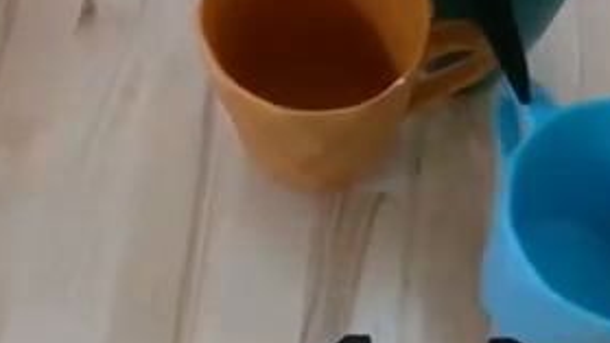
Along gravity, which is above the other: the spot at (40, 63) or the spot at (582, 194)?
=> It's the spot at (582, 194).
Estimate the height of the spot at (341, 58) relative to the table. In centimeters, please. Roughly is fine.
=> Its height is 2 cm.
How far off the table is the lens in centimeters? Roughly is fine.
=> It's 32 cm up.
